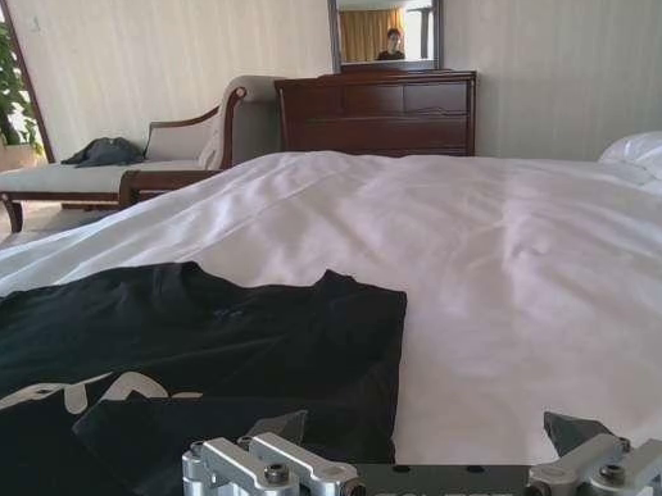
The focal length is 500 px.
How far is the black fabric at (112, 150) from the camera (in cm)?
335.9
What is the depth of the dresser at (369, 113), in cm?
295.1
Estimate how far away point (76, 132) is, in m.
3.792
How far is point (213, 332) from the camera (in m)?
0.445
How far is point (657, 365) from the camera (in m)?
0.372
